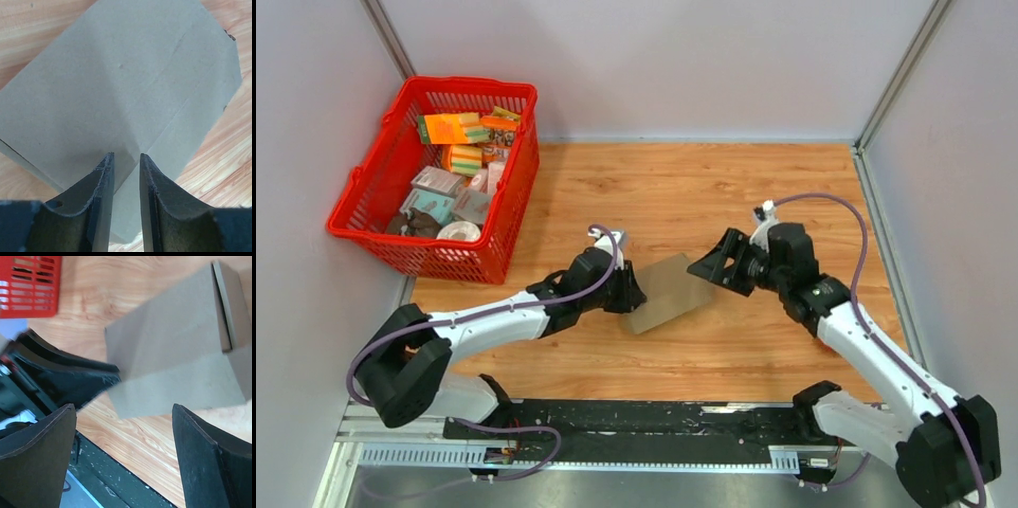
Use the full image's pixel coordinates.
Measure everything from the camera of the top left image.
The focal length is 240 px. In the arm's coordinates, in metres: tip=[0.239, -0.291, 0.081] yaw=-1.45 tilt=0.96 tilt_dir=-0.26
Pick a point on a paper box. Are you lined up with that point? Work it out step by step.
Paper box: pixel (122, 95)
Spot straight below the gripper: (119, 156)
Gap right in the picture ≈ 0.003 m
Gap up in the picture ≈ 0.040 m
Picture right, in the arm's axes = (cos(yaw), sin(yaw)) = (cos(-1.45), sin(-1.45)) = (0.121, -0.993)
Picture up, in the arm's axes = (-sin(yaw), cos(yaw)) = (0.993, 0.121)
Move = gap right × picture right + gap up × picture up = 0.003 × (0.121, -0.993) + 0.040 × (0.993, 0.121) = (0.040, 0.002) m
Target = tip + move = (0.239, -0.291) + (0.040, 0.002) = (0.279, -0.289) m
Length of the move = √(0.040² + 0.002²) = 0.040 m
Lined up (within 0.02 m)? 0.040 ≥ 0.02, so no
